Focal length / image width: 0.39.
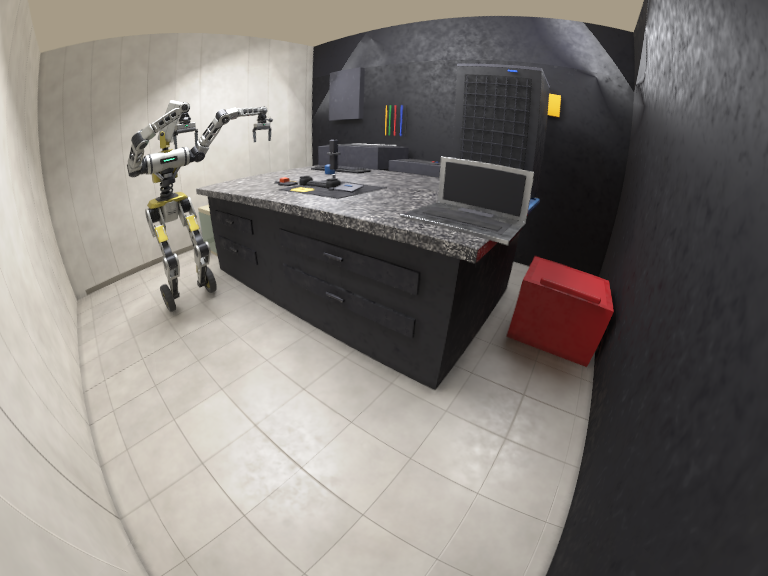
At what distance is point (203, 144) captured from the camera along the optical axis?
58.17 inches

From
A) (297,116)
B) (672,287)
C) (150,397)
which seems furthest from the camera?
(297,116)

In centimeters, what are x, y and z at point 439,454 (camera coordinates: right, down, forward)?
(22.1, 66.2, 103.8)

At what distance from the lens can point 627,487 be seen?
0.469m

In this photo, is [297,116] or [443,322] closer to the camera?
[443,322]

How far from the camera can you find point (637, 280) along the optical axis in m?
1.085

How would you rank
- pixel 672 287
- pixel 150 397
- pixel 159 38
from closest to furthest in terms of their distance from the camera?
pixel 672 287
pixel 150 397
pixel 159 38

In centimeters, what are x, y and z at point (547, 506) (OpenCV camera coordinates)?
(61.4, 82.1, 78.0)

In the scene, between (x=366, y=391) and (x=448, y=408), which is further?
(x=366, y=391)

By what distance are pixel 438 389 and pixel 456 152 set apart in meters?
1.485

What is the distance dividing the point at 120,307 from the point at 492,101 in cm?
317.3

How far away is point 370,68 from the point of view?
108.77 inches

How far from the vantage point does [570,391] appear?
50.86 inches

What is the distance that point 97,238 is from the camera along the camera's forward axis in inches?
73.50

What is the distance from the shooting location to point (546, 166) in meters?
2.213

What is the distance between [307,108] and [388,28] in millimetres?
1556

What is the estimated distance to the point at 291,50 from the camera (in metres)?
2.812

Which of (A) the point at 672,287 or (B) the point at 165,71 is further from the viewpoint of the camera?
(B) the point at 165,71

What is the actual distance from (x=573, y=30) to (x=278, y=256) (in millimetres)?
3043

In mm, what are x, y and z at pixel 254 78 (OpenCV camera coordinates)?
(-1518, -2456, 2636)

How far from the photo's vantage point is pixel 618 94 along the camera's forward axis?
1.529m

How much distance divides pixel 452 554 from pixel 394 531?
21.3 centimetres

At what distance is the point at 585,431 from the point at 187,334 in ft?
7.565
